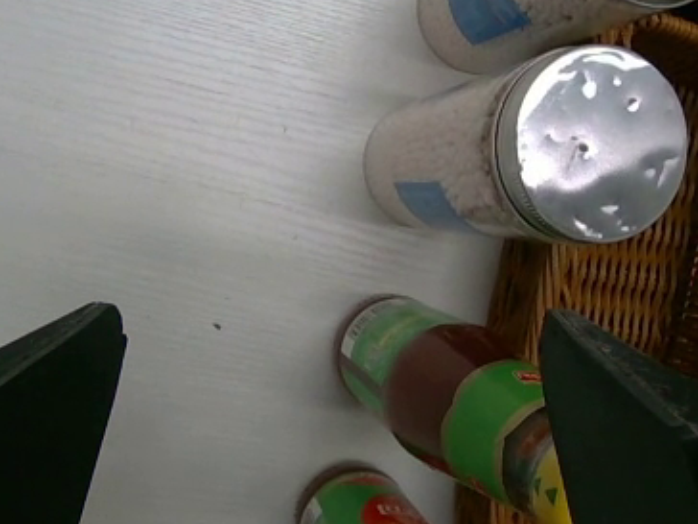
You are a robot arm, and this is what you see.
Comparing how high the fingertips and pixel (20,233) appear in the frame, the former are lower.
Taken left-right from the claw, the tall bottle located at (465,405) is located 0.038 m right.
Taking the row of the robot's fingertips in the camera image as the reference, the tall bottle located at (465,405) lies below it.
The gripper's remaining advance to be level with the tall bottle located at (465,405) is 0.022 m.
